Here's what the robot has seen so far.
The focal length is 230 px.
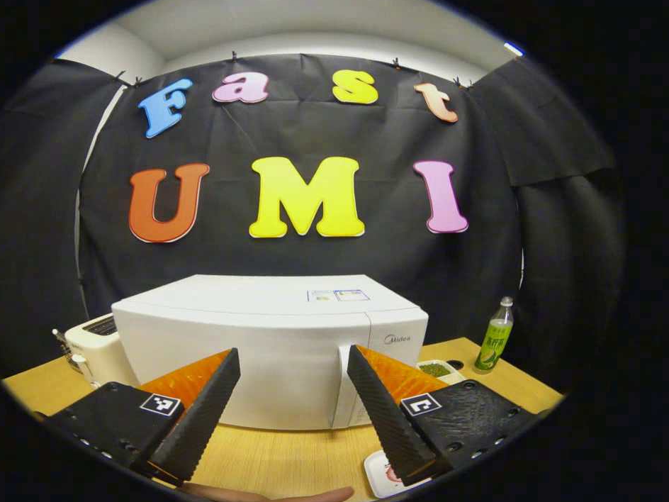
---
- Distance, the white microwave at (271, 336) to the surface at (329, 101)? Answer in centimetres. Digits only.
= 87.4
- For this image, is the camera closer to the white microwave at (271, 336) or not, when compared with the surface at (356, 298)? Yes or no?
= Yes.
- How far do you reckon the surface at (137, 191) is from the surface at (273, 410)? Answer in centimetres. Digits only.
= 81.3
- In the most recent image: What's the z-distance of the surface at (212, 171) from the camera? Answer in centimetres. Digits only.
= 60.2
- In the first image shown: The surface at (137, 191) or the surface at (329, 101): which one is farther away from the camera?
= surface at (329, 101)
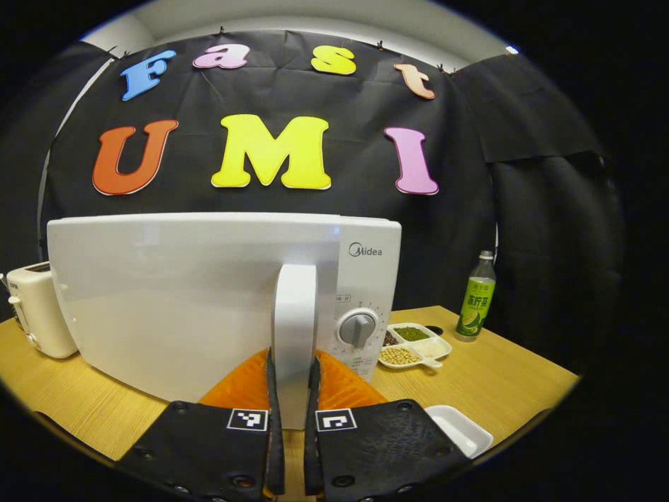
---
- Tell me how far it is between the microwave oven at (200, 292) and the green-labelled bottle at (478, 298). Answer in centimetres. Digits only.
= 44.9
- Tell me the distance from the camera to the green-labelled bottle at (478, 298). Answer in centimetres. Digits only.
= 37.0
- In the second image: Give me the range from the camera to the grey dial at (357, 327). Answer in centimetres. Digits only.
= 20.7
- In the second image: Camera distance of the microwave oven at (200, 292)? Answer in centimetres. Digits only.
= 11.5
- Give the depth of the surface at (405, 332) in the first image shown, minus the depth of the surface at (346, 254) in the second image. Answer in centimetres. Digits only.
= 3.6
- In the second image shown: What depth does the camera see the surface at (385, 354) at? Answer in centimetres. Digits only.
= 34.0
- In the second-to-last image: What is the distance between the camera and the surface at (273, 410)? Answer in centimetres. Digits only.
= 21.4
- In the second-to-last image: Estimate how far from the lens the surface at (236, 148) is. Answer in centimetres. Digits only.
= 62.2
